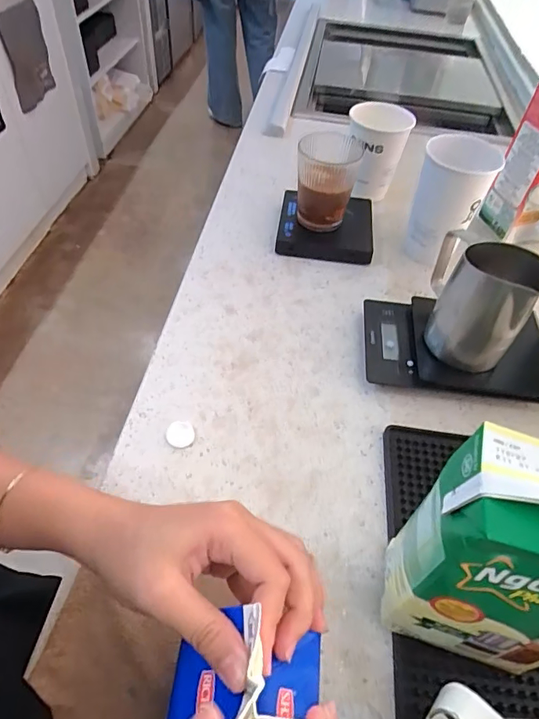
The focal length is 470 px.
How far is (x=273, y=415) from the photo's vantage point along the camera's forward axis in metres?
0.436

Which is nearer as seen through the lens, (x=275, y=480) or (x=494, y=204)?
(x=275, y=480)

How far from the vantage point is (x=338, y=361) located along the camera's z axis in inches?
19.10

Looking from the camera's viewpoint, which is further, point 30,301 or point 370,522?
point 30,301

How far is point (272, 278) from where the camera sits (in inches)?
21.95

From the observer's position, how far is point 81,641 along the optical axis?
1.011 ft

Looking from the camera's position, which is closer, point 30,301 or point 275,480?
point 275,480

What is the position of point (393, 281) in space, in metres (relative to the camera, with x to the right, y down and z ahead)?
(0.151, -0.095, 0.568)

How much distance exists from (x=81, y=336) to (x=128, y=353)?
0.171 meters

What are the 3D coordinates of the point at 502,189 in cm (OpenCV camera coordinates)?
(30.5, -22.3, 61.3)

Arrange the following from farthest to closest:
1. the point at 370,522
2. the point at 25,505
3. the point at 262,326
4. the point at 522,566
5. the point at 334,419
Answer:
1. the point at 262,326
2. the point at 334,419
3. the point at 370,522
4. the point at 25,505
5. the point at 522,566

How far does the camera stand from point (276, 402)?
44.5 cm

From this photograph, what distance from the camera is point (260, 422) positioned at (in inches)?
16.96

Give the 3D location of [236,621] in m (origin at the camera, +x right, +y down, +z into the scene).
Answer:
(-0.015, 0.122, 0.217)

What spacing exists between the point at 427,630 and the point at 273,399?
223mm

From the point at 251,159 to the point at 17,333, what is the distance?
3.431 ft

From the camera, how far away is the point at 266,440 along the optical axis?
0.414m

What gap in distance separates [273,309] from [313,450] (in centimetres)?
17.9

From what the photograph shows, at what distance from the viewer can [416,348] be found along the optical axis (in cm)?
47.4

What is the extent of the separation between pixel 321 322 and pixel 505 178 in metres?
0.324

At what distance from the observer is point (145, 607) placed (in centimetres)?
21.2

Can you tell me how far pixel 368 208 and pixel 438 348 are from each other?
257 millimetres

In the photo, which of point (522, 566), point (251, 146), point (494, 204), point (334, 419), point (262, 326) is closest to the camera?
point (522, 566)
